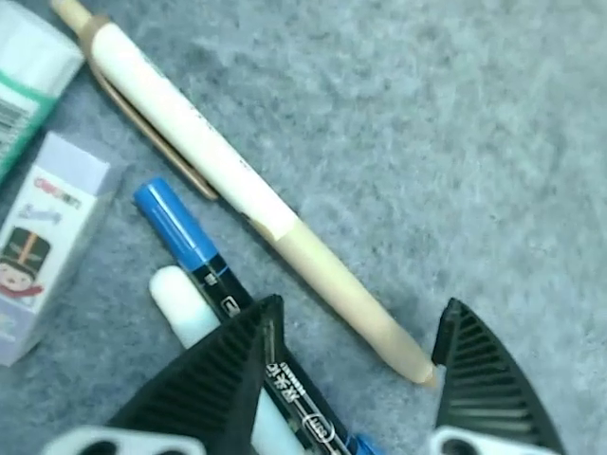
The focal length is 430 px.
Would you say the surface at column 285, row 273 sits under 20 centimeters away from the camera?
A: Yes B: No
A
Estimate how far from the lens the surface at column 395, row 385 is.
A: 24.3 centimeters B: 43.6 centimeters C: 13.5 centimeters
C
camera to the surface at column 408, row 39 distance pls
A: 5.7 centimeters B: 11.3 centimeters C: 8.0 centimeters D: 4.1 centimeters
B
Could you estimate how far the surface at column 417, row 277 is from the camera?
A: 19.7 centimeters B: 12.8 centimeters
B
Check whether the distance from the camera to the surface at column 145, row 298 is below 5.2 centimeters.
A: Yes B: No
B
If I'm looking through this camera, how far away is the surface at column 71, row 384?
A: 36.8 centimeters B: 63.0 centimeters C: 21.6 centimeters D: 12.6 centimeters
D
